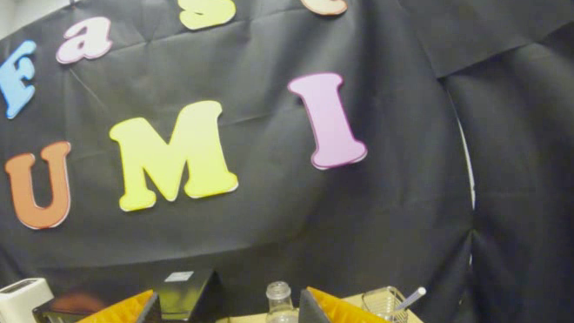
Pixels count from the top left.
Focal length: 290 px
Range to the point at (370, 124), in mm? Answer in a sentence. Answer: Along the camera's viewing axis, the point at (370, 124) is 810 mm out.
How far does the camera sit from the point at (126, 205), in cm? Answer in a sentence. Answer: Relative to the camera, the point at (126, 205) sits at a depth of 69.4 cm.
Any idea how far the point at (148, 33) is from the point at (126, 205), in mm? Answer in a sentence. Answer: The point at (126, 205) lies at a distance from the point at (148, 33) of about 669 mm.
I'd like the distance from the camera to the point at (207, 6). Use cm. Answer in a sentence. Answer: Measured from the camera, the point at (207, 6) is 82.9 cm away.
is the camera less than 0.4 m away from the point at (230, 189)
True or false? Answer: false
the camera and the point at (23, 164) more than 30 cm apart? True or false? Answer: true
